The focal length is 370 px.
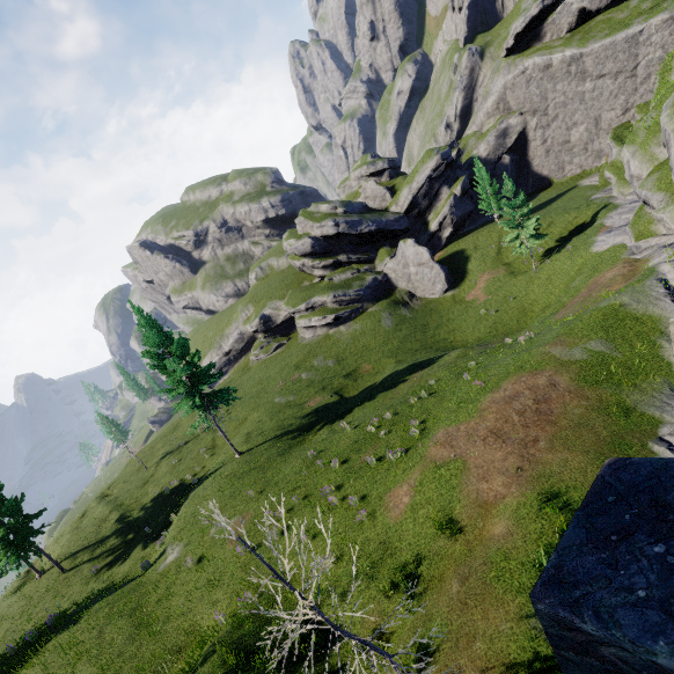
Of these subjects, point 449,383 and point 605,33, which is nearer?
point 449,383

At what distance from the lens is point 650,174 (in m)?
30.2

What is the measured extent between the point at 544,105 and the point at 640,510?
68173mm

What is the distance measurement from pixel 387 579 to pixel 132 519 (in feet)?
98.3

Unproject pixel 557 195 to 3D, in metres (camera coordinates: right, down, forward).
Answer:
(31.69, -20.34, 53.55)

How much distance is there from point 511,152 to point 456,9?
35.4m

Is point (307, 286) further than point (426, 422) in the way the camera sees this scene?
Yes

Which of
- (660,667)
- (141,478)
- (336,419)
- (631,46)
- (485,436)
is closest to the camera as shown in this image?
(660,667)

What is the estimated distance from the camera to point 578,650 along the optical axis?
2255 millimetres

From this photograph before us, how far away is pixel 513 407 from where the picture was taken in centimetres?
1809

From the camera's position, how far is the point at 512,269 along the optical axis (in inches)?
1804

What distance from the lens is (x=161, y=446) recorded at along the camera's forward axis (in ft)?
151

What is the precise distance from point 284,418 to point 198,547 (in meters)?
14.8

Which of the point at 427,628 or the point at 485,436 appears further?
the point at 485,436

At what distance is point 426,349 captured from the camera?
4086 cm

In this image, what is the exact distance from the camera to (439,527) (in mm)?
15153

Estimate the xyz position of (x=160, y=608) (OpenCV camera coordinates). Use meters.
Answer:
(-9.68, 14.88, 19.99)

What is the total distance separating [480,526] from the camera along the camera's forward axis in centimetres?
1427

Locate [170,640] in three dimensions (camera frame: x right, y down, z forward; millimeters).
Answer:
(-8187, 14971, 17926)

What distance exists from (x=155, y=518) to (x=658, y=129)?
54.3 m

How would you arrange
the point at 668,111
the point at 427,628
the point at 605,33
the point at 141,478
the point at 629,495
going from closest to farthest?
the point at 629,495, the point at 427,628, the point at 668,111, the point at 141,478, the point at 605,33

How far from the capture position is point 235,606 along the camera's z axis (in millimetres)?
17604

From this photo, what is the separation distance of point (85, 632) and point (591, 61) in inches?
2917
